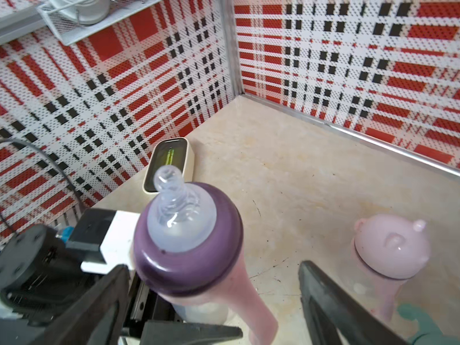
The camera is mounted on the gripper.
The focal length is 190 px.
(1) How far in the gripper's pointing direction does the pink eared cap at pixel <390, 248> lie beyond the fingertips? Answer in cm.
Solution: 10.1
(2) Operator here: in the gripper camera, should I jog up or down to aim at the teal handle at pixel <427, 324>?
Solution: down
(3) In 3D, how far are the fingertips from the purple nipple collar at pixel <187, 239>? Answer in cm.
Solution: 2.3
(4) How far is the teal handle at pixel <427, 324> in front of your fingers, counting only the gripper's forward direction? Answer in cm.
Solution: 6.5
(5) Can you confirm the teal handle at pixel <427, 324> lies to the right of the end effector? Return a boolean.
Solution: true
(6) What lateral offset do the fingertips have to make up to be aligned with the pink eared cap at pixel <390, 248>? Answer in cm. Use signs: + is right.
Solution: 20.6
